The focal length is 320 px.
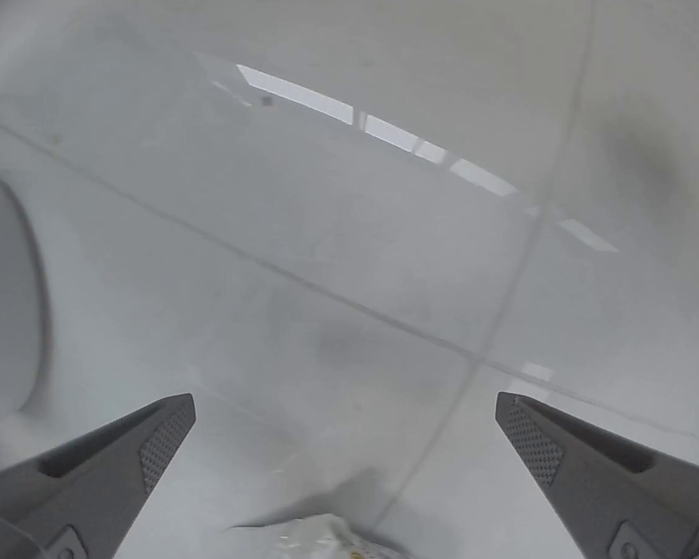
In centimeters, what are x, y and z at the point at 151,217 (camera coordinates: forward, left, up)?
(14.1, 9.9, 2.9)

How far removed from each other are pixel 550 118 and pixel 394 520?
233mm

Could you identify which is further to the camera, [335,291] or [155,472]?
[335,291]

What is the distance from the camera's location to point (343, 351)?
0.494 ft

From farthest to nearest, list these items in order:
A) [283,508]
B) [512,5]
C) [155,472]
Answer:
[283,508]
[512,5]
[155,472]

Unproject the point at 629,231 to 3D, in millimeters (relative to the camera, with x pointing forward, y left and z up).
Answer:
(137, -150, 21)

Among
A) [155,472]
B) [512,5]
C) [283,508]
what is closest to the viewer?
[155,472]

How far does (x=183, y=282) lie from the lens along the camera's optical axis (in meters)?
0.15

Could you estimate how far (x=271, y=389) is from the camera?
0.15 metres

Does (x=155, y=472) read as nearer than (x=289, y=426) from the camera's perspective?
Yes

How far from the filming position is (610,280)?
142 mm

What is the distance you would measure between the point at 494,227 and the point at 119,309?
19.4 centimetres

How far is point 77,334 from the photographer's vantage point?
0.15 m

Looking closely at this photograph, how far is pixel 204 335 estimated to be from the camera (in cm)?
14.9

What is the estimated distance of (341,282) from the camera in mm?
146

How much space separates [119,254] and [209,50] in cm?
11.5

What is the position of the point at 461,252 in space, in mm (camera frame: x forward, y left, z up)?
(143, -52, 12)

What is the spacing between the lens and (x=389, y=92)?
12.8 cm

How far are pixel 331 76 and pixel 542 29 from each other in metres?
0.12

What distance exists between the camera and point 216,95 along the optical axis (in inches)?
5.12

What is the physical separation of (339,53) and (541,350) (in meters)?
0.18

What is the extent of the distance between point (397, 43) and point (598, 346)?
0.618ft

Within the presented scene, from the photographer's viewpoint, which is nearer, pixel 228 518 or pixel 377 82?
pixel 377 82
